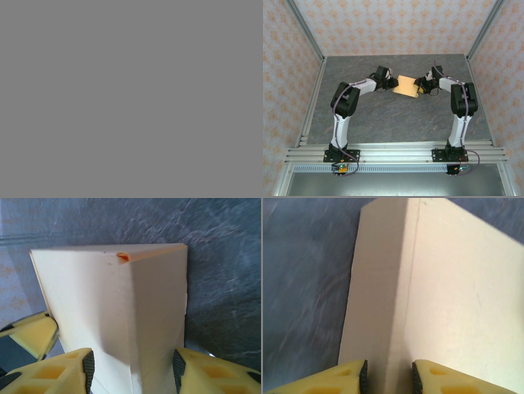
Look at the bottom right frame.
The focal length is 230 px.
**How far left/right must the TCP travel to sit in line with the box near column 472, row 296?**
Right: 0.04 meters.

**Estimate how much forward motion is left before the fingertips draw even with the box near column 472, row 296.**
Approximately 0.04 meters.

